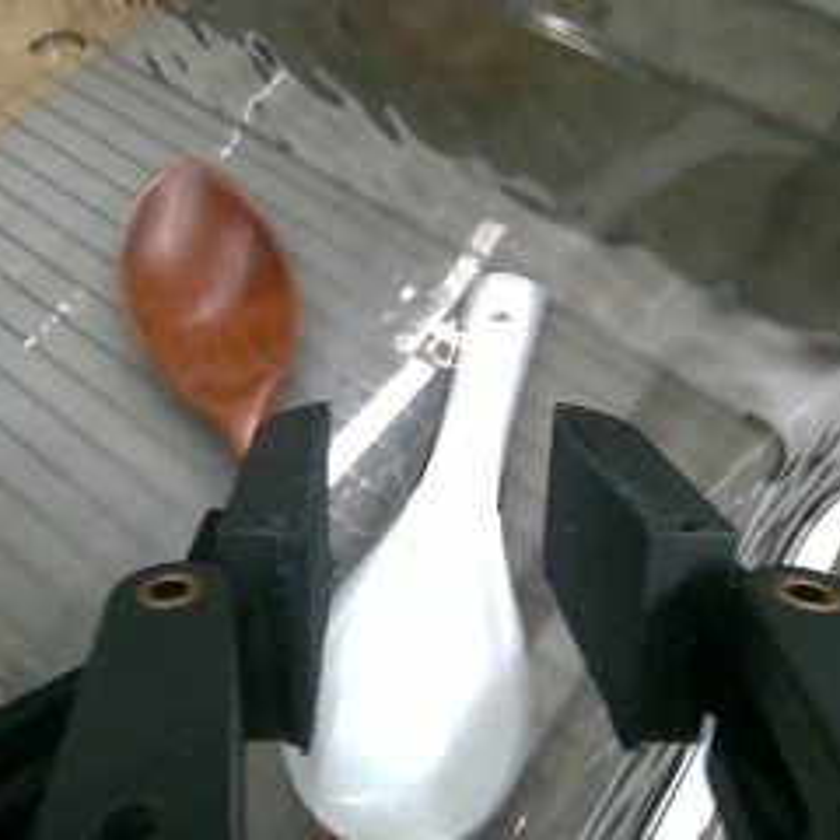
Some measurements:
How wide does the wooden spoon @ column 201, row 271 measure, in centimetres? 5.5 cm
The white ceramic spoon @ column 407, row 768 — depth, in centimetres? 11.8 cm
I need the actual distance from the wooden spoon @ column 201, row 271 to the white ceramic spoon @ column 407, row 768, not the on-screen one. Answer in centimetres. 11.8 cm
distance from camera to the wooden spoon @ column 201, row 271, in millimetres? 180 mm
